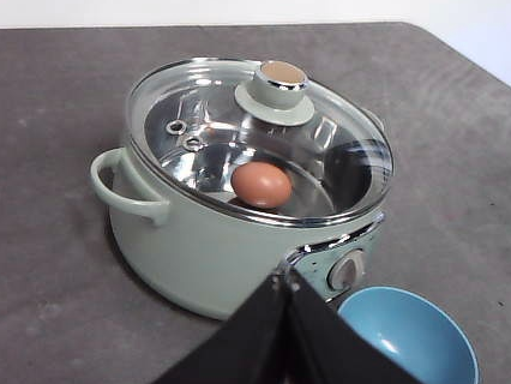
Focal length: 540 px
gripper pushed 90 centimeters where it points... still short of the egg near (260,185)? No
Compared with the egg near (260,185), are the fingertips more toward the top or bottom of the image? Bottom
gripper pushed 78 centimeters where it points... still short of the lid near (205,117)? No
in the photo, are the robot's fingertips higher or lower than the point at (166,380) Higher
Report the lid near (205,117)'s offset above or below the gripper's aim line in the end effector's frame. Down: 5.6 centimeters
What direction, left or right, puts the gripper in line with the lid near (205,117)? left
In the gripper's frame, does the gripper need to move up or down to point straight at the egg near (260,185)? Down
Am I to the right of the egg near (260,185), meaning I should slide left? Yes
